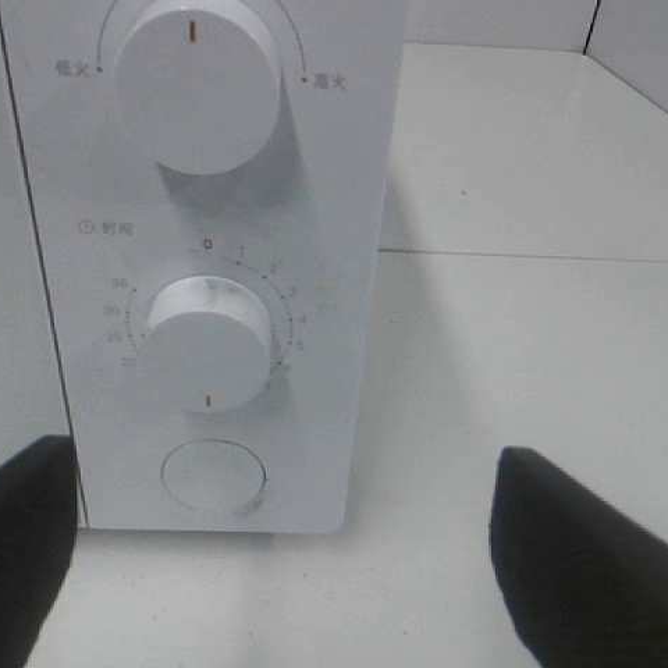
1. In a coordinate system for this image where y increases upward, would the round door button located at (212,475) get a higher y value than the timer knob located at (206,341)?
no
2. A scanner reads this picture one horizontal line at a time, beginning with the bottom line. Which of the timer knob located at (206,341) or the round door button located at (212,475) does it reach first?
the round door button
